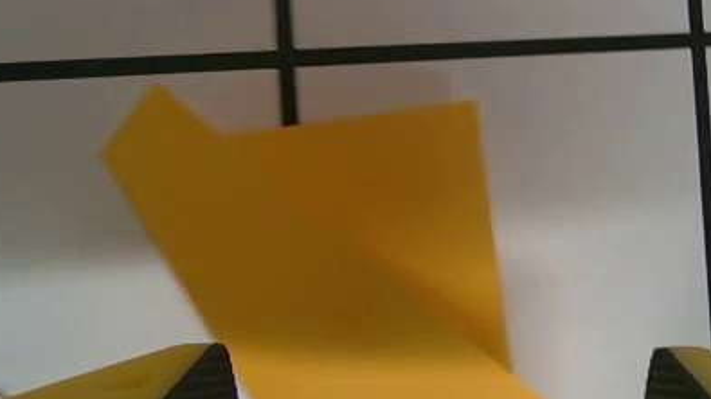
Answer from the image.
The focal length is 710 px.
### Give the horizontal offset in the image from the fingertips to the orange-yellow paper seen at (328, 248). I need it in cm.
2.3 cm left

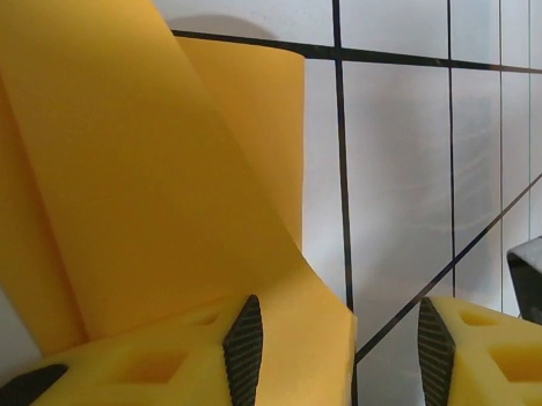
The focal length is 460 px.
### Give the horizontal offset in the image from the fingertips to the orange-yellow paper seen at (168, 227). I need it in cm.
3.2 cm left

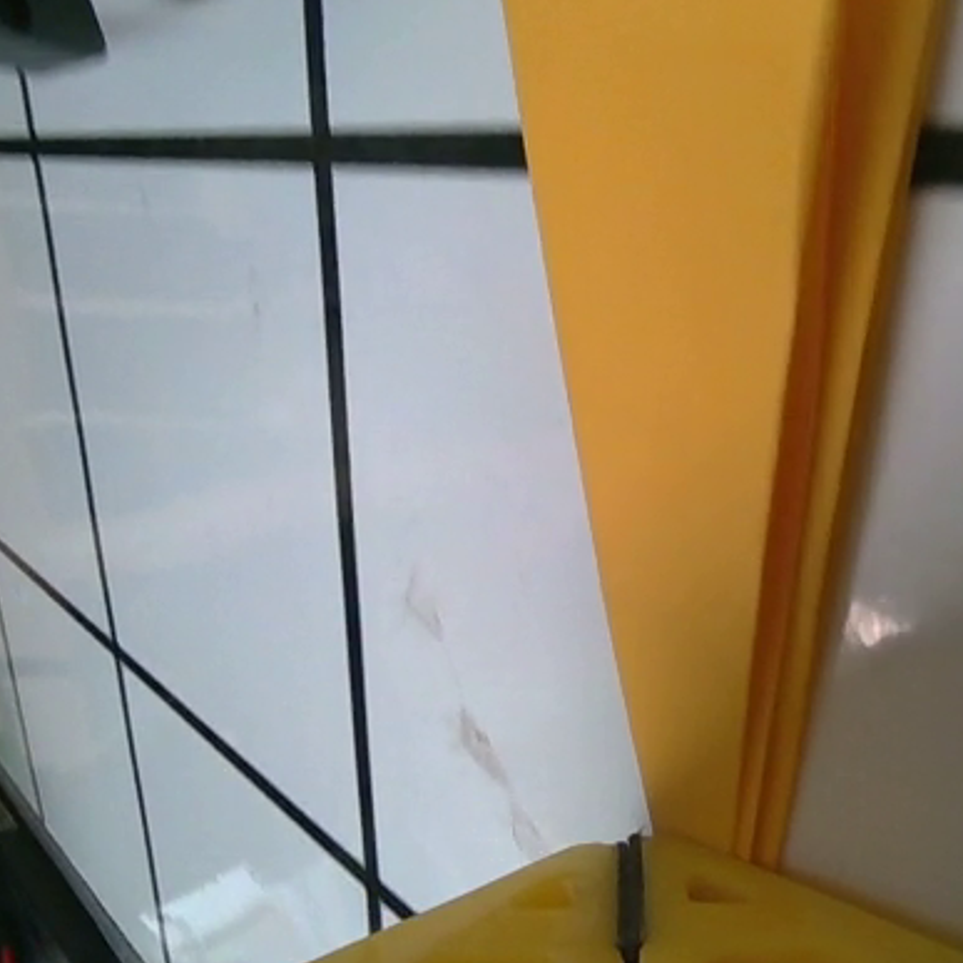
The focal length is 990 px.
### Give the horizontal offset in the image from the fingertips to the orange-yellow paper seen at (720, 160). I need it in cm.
0.6 cm right

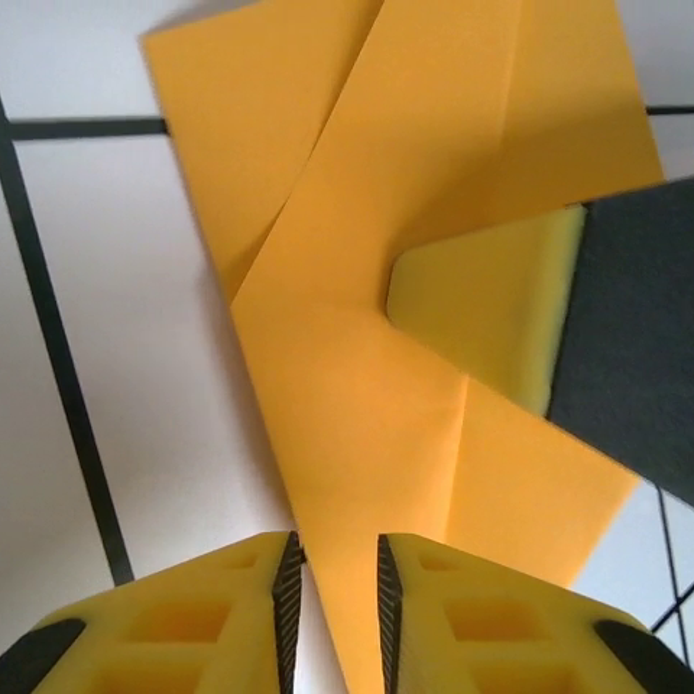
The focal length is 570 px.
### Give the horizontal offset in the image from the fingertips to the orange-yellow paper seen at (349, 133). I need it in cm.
0.2 cm right

